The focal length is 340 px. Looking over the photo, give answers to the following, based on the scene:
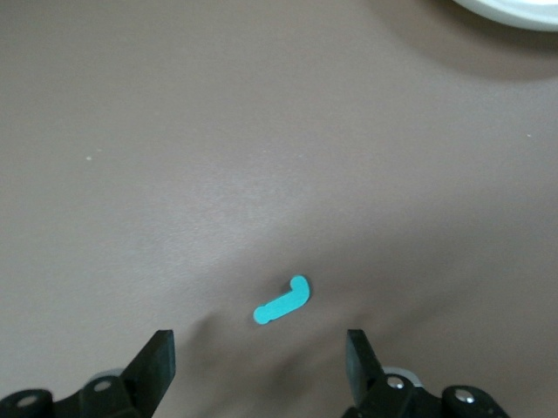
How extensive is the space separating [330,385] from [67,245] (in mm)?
164

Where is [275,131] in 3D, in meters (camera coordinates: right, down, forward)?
(-0.004, -0.047, 0.194)

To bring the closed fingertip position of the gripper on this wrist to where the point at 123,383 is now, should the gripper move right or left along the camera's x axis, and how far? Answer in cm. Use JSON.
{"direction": "left", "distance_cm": 4.1}

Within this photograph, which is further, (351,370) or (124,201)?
(124,201)

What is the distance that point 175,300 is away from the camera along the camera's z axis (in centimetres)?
18.5

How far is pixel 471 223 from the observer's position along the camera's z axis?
18.8 cm

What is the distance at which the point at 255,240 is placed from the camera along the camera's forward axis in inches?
7.39

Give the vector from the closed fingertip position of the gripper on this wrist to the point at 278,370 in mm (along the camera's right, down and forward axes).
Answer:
(9, 22, 16)

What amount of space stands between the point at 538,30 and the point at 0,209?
1.026ft

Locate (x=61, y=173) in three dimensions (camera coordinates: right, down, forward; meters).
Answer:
(-0.127, -0.023, 0.192)

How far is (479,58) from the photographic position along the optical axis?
0.648 ft

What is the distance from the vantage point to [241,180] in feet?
0.63

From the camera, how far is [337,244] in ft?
0.61

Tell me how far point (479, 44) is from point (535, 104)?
48mm

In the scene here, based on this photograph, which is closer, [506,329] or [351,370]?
[351,370]

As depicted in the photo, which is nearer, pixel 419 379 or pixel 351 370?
pixel 351 370

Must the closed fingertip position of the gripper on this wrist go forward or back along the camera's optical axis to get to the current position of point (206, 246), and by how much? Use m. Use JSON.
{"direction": "forward", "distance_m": 0.023}

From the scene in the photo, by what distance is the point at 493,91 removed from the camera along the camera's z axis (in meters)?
0.20

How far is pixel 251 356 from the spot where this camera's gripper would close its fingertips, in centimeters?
2.4

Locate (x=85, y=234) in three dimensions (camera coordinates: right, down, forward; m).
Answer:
(-0.111, 0.012, 0.189)

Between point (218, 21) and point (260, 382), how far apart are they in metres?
0.21

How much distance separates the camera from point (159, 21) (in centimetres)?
20.2

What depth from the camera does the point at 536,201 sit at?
0.618ft

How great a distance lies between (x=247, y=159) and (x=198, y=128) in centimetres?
3.4

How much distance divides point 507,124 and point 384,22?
3.69 inches
